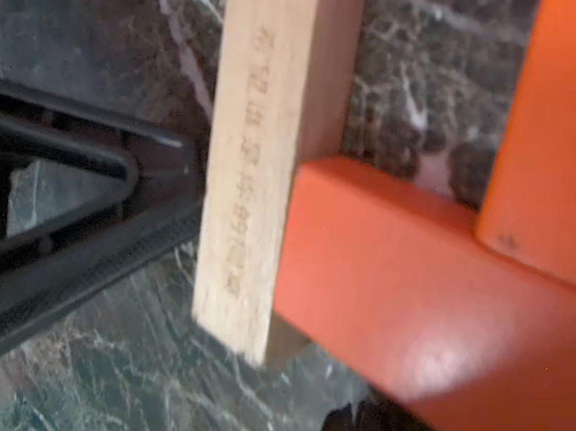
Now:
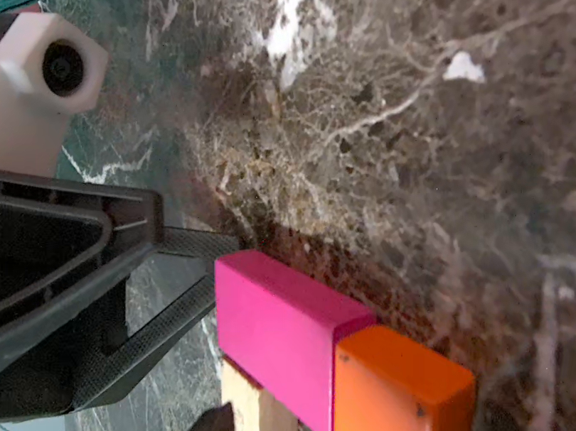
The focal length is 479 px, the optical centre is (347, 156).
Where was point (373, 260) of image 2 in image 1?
out of view
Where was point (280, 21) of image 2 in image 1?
out of view
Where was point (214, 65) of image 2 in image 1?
out of view
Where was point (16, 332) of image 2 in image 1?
moved
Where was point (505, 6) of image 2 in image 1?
out of view
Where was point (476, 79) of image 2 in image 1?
out of view
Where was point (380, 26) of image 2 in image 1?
out of view
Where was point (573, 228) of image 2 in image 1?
out of view
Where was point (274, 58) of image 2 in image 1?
out of view
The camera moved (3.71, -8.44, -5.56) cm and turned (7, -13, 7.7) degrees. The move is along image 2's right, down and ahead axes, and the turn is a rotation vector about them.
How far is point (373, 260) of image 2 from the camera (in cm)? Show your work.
Match in image 1: out of view, so can't triangulate
Depth by eye ≈ 12.0 cm
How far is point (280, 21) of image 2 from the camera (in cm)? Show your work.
Match in image 1: out of view, so can't triangulate
Depth by eye ≈ 14.5 cm
